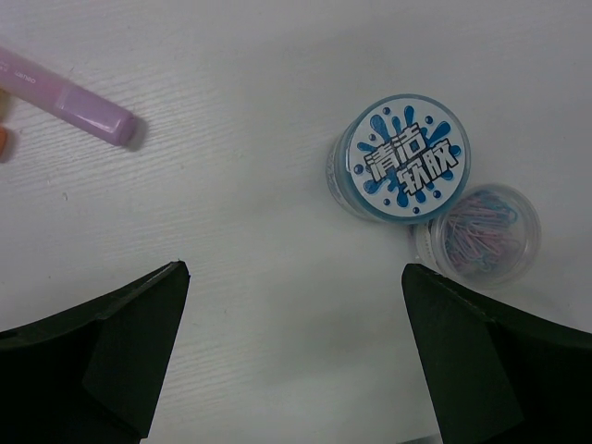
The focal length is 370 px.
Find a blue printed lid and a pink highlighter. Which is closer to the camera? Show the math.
Blue printed lid: at (408, 150), depth ~ 17.8 cm
Pink highlighter: at (28, 80), depth ~ 22.3 cm
Comparison: 17.8 < 22.3
Closer to the camera: blue printed lid
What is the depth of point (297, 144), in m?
0.244
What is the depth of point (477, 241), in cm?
21.2
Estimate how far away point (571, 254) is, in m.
0.253
